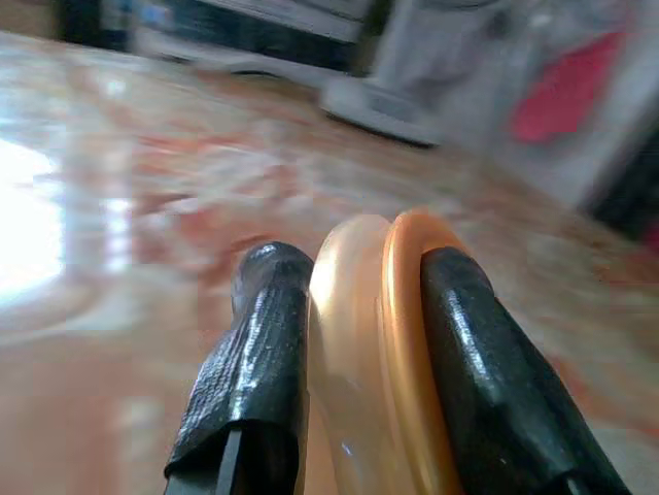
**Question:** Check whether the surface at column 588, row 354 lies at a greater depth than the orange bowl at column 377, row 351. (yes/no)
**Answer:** Yes

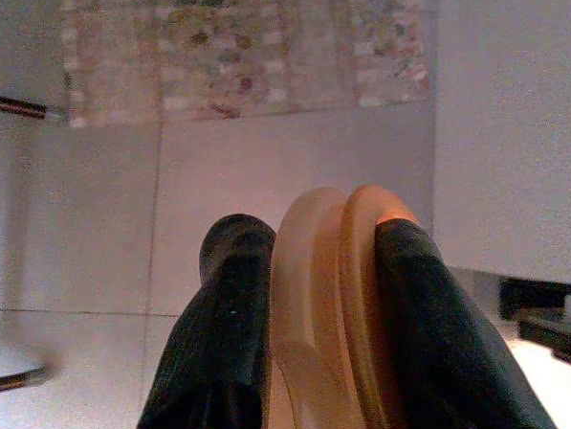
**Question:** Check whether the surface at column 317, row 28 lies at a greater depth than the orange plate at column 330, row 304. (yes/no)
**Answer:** Yes

